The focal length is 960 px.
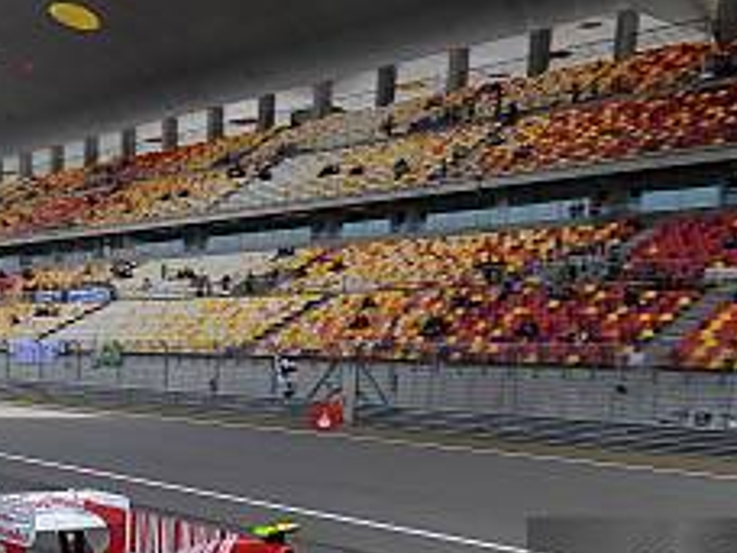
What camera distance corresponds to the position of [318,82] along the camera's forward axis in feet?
130

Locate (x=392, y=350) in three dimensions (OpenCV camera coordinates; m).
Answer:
(0.64, 2.10, 26.17)

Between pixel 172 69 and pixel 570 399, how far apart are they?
24.7 metres

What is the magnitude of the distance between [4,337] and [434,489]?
32.5 meters

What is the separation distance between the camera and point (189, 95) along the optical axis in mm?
42734

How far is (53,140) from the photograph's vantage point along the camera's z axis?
50.8 meters

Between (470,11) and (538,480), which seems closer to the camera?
(538,480)

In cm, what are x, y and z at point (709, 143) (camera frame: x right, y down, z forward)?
(880, -331, 2566)

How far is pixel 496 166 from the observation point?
30.2m

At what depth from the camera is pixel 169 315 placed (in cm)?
3535

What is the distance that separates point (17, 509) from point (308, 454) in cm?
1168

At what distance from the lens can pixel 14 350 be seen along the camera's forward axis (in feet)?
111

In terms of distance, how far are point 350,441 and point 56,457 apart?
22.6 feet

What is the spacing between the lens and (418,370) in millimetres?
24214

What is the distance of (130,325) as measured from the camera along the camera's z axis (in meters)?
36.2

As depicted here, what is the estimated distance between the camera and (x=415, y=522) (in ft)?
31.1

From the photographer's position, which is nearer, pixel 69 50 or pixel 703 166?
pixel 703 166

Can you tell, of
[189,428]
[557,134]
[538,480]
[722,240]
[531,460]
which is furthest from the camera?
[557,134]

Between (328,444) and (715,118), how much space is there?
14.8 metres

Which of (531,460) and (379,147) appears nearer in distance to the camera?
(531,460)

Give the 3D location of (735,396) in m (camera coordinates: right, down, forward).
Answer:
(7.41, 2.47, 19.44)

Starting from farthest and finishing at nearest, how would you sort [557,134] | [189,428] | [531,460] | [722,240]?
[557,134] > [722,240] > [189,428] > [531,460]

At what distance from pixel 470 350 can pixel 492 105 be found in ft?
39.4
